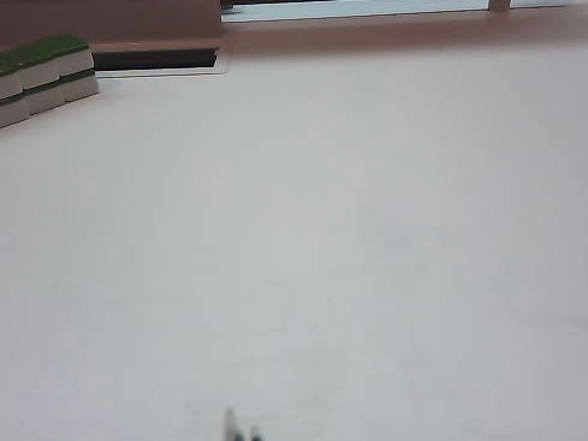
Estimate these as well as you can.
Distance (the pale raised strip at x=61, y=12, pixel x=5, y=325) (millimetres) ... 442
straight-line distance pixel x=138, y=214 to pixel x=123, y=227 (millimetres) ... 15
distant one of pixel x=5, y=325, the pale raised strip at x=61, y=12 ... pale raised strip at x=61, y=12
